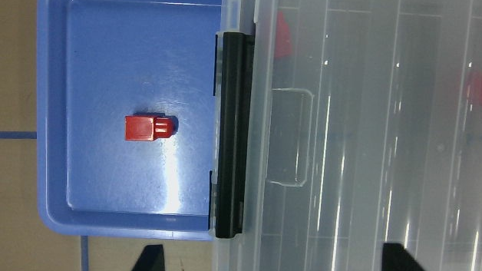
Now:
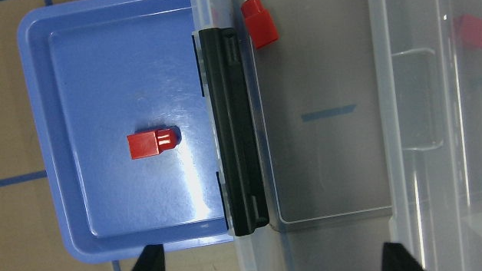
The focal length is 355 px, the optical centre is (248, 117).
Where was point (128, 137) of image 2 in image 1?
[126, 117]
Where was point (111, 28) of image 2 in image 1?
[133, 7]
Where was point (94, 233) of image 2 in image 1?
[69, 204]
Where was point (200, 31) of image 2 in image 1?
[225, 33]
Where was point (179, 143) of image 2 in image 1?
[174, 134]
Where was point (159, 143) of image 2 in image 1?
[155, 130]
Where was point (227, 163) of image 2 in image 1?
[223, 165]
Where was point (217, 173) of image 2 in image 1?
[211, 172]
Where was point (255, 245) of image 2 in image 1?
[232, 249]
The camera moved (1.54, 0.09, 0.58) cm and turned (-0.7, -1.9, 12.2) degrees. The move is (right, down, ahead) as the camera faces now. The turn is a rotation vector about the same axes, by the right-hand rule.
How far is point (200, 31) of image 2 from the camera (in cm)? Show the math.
Same point in image 1: (225, 33)
Lens distortion: small
Corrected for the turn = (225, 33) rotated by (0.7, 1.9, -12.2) degrees = (219, 34)
Shift in x = 219 - 200 = 19 px
Pixels from centre = 219 - 248 = -29 px
Depth = (focal length · move right - pixels from centre · move ahead) / shift = (355 · 1.54 - (-29) · 0.58) / 19 = (546.7 - (-16.82)) / 19 = 563.52 / 19 = 29.7 cm
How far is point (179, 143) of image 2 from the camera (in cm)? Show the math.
Same point in image 1: (174, 134)
Lens distortion: small
Corrected for the turn = (174, 134) rotated by (0.7, 1.9, -12.2) degrees = (191, 143)
Shift in x = 191 - 179 = 12 px
Pixels from centre = 191 - 248 = -57 px
Depth = (focal length · move right - pixels from centre · move ahead) / shift = (355 · 1.54 - (-57) · 0.58) / 12 = (546.7 - (-33.06)) / 12 = 579.76 / 12 = 48.3 cm
